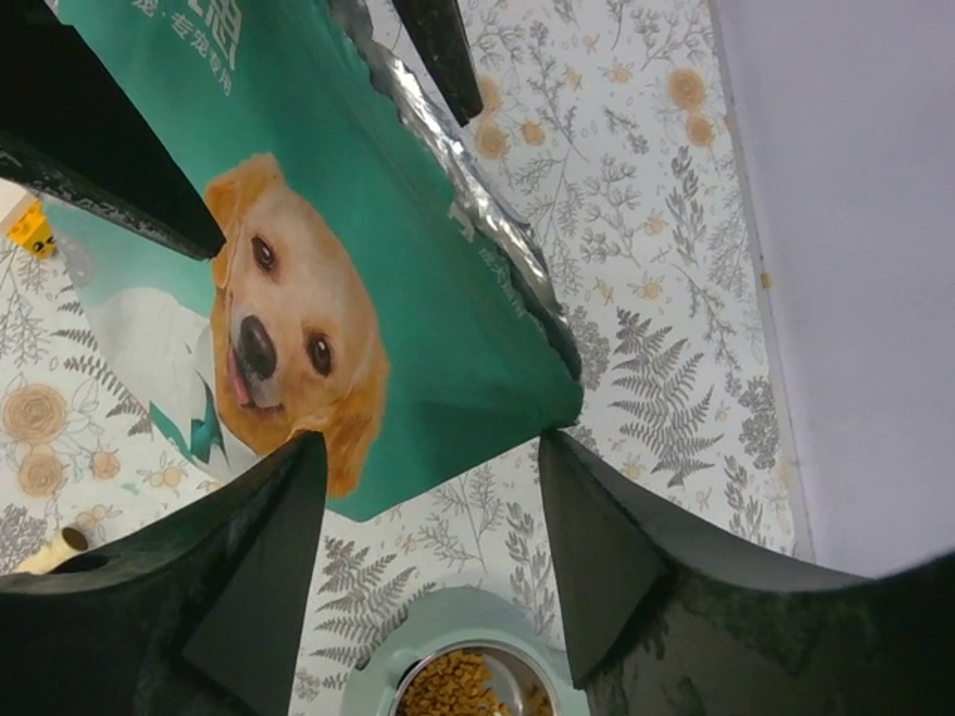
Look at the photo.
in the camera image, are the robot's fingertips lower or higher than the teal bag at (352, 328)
Lower.

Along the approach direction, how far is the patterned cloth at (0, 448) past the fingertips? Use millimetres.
Approximately 148 mm.

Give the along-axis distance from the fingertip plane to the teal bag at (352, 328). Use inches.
Approximately 1.7 in.

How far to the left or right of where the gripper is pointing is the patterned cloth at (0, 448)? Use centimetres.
28.8 cm to the left.

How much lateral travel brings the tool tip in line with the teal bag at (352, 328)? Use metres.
0.023 m to the left.

